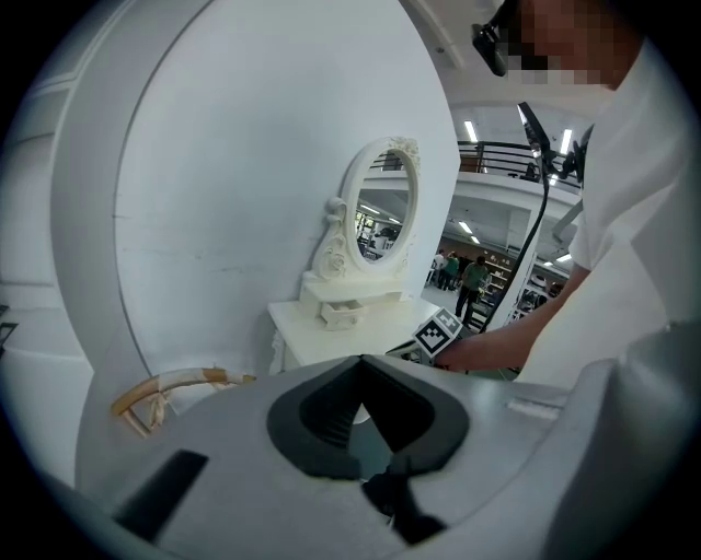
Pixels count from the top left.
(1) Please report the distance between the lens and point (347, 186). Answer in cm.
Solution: 58.9 centimeters.
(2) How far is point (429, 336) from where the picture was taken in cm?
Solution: 31.0 centimeters.
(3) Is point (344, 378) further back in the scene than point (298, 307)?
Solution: No.
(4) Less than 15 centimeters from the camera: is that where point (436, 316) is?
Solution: No.
